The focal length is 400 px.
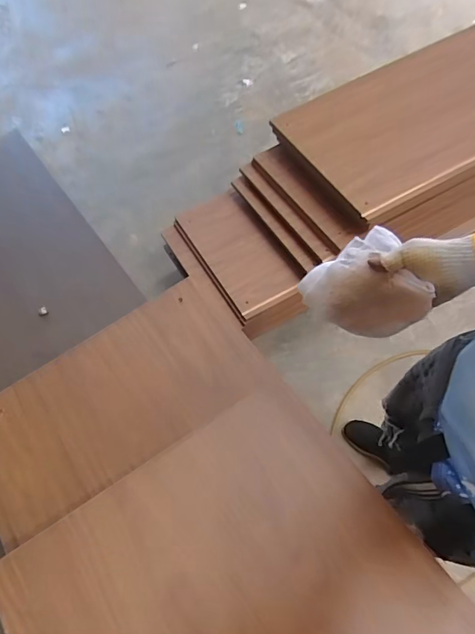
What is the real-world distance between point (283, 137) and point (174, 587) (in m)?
1.244

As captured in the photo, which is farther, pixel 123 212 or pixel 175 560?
pixel 123 212

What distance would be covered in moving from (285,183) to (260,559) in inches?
42.31

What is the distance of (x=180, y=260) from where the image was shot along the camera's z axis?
1.357m

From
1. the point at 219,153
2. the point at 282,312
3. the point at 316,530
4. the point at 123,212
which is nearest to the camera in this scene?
the point at 316,530

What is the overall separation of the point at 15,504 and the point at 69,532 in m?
0.120

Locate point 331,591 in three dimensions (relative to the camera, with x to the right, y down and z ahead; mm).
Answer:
(120, 354, 502)

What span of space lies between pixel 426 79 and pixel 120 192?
1.166 metres

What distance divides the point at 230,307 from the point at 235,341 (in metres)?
0.548

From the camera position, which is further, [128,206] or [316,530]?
[128,206]

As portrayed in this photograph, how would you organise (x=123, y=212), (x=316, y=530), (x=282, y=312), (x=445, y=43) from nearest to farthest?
1. (x=316, y=530)
2. (x=282, y=312)
3. (x=445, y=43)
4. (x=123, y=212)

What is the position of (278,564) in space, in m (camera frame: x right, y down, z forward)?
(0.053, 0.329, 0.514)

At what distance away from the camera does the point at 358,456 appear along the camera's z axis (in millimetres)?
1251

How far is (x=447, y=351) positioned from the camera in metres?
0.705

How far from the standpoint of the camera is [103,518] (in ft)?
1.646

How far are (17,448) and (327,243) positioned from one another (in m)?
0.991

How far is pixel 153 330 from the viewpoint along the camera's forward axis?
68.3cm

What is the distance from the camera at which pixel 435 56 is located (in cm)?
144.0

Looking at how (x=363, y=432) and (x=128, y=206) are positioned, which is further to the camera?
(x=128, y=206)

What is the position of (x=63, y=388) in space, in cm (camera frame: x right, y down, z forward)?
(-29.5, 12.1, 64.1)

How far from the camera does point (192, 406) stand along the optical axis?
0.635 metres

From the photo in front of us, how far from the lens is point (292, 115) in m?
1.326

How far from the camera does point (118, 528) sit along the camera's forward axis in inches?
19.72
